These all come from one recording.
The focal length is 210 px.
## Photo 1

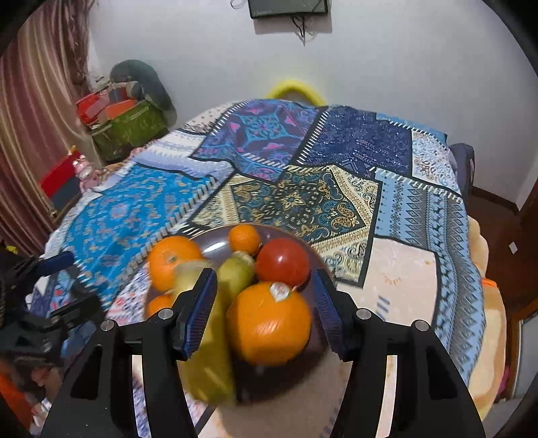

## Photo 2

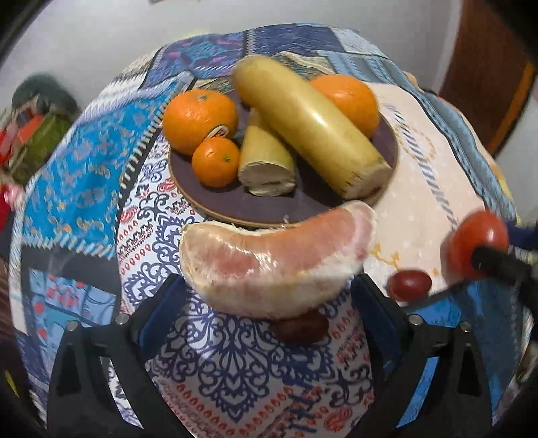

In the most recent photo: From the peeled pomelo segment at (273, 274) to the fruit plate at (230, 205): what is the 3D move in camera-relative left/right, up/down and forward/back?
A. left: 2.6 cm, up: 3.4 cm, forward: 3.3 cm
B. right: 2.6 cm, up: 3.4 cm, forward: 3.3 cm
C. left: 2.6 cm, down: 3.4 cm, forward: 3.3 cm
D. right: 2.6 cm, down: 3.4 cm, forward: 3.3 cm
A

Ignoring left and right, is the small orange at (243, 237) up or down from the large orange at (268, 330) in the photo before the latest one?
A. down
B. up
B

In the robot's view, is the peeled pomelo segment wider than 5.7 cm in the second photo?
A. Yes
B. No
B

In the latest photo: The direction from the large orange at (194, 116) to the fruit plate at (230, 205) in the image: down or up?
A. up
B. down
B

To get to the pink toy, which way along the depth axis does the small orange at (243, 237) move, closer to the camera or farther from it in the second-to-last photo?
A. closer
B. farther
B

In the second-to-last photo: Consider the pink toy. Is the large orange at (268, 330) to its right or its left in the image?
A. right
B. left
A

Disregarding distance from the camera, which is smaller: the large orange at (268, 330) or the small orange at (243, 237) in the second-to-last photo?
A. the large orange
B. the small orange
B

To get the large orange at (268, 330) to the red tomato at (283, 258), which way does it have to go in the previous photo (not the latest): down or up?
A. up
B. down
A

